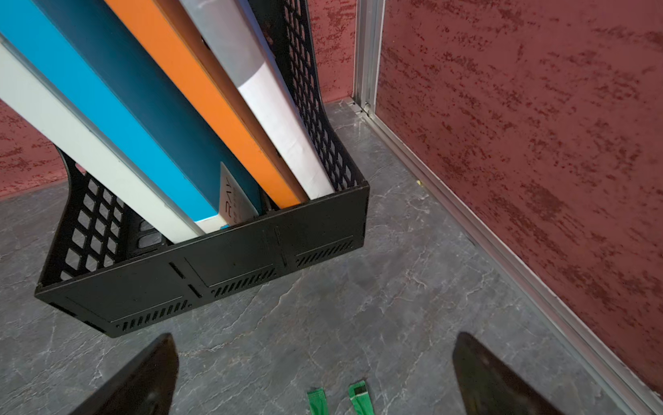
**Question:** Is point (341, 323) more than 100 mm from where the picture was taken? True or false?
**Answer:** True

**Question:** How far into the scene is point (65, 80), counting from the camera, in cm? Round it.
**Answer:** 11 cm from the camera.

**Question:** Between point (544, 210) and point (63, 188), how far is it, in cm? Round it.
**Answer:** They're about 60 cm apart.

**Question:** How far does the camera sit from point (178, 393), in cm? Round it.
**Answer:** Maybe 22 cm.

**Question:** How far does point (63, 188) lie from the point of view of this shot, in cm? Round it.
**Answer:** I'd estimate 36 cm.

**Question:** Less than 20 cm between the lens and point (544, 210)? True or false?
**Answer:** False

